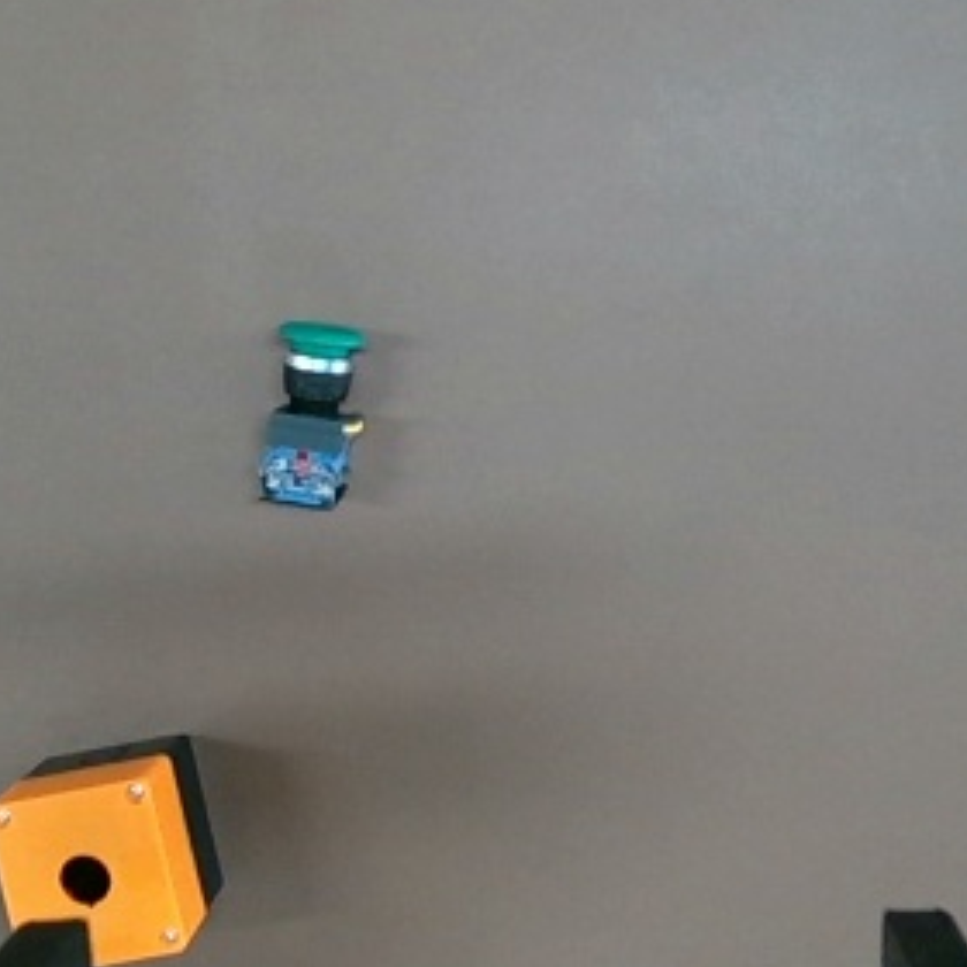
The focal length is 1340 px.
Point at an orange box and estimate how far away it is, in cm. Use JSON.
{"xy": [98, 840], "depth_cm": 55.9}
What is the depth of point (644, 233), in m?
0.594
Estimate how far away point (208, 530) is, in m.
0.609
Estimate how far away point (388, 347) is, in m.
0.600
